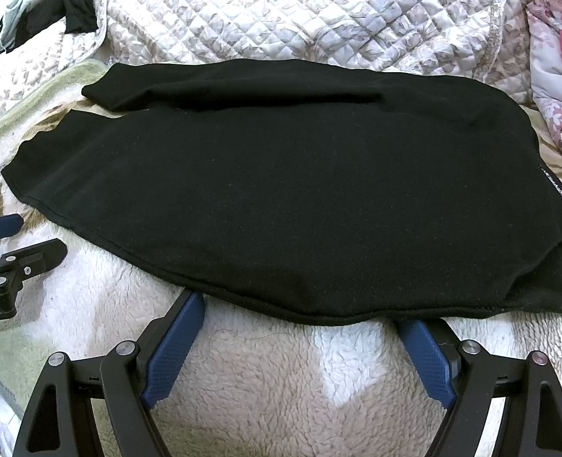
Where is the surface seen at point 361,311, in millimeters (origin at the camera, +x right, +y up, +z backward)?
(30, -31, -95)

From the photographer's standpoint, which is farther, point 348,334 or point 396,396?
point 348,334

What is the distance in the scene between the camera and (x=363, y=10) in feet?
0.943

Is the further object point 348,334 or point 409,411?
point 348,334

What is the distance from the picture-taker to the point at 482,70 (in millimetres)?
295

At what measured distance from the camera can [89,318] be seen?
0.105m

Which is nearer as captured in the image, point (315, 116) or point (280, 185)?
point (280, 185)

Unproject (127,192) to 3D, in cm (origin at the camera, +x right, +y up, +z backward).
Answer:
(-10.3, 2.3, -15.9)

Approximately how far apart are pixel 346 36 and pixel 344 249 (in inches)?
14.60

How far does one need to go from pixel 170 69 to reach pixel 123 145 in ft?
0.664

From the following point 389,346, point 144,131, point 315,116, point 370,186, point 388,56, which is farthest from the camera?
point 388,56

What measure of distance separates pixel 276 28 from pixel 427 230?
399mm

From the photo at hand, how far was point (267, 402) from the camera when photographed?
85 millimetres

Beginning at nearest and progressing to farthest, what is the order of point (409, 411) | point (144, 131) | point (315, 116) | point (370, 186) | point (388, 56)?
point (409, 411)
point (370, 186)
point (315, 116)
point (144, 131)
point (388, 56)

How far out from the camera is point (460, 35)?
266mm

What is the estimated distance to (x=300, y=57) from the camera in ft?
1.210

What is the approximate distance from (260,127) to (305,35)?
0.855 feet

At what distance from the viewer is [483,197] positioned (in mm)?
126

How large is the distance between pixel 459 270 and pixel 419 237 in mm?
26

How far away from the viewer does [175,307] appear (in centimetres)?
9.6

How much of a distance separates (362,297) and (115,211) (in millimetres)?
146

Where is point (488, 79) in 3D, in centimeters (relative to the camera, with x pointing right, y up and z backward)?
(34.6, 25.0, -30.4)

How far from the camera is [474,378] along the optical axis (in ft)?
0.172
